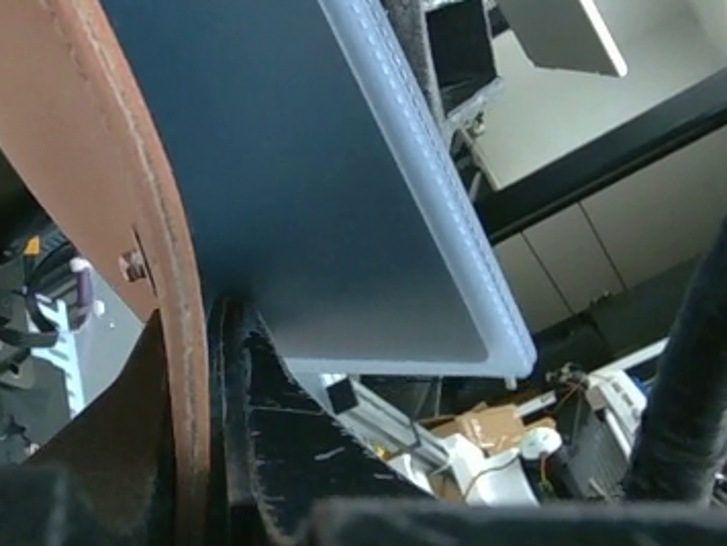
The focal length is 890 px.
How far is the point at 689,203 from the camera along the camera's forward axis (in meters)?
4.570

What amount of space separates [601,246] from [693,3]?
4.476 ft

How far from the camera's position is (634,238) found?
4675mm

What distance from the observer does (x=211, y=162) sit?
0.405 feet

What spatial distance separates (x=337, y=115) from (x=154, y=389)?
44 mm

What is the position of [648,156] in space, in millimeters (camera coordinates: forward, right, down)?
(4390, 1305, -556)

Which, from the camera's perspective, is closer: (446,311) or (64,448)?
(64,448)

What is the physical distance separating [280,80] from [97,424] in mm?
50

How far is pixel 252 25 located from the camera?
0.110m

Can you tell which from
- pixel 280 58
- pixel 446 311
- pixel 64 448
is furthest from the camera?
pixel 446 311

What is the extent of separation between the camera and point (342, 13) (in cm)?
10.9

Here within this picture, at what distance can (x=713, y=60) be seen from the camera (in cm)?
456.7

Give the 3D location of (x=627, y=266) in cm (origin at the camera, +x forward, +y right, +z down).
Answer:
(476.1, 130.2, -4.2)

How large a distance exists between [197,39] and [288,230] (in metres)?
0.032

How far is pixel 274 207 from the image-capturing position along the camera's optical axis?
12.8cm

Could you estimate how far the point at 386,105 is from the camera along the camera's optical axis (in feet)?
0.385

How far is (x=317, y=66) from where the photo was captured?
0.371 ft

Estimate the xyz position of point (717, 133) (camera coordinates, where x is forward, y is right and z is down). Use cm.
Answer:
(438.3, 161.0, -65.5)

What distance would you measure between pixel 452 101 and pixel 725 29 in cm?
490.3

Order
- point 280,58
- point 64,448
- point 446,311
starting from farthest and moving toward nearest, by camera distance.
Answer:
point 446,311
point 280,58
point 64,448

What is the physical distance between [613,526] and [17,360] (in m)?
0.419
